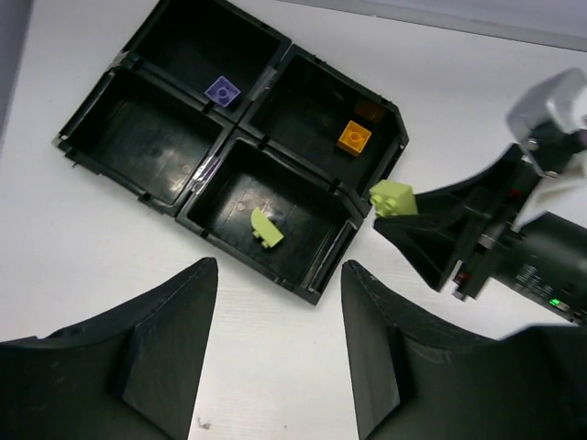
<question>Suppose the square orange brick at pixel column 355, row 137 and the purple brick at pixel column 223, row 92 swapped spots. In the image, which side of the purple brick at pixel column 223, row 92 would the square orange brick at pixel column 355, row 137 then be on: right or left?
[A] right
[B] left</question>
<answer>B</answer>
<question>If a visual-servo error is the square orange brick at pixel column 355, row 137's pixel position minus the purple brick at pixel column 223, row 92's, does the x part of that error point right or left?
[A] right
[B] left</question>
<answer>A</answer>
